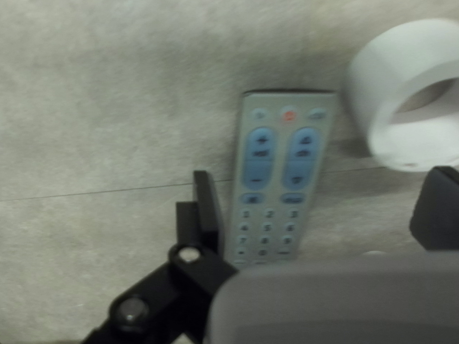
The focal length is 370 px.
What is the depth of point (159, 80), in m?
0.191
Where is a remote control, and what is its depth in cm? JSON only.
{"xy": [287, 117], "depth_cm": 18.3}
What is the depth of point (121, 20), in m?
0.169
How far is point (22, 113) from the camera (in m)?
0.205
